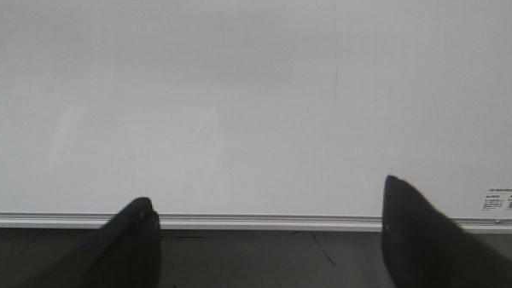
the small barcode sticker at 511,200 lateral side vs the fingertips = right
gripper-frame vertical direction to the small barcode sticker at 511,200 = down
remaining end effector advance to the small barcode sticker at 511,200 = 25.2 centimeters
